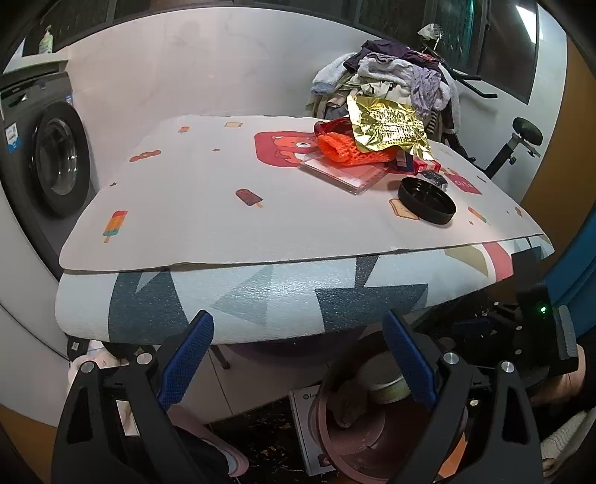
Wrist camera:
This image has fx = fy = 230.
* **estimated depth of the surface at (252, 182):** 28.2 cm.
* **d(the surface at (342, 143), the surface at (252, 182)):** 13.7 cm.
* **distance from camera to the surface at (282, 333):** 16.7 cm.
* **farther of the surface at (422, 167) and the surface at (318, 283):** The surface at (422, 167).
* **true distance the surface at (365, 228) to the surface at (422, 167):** 25.0 cm.
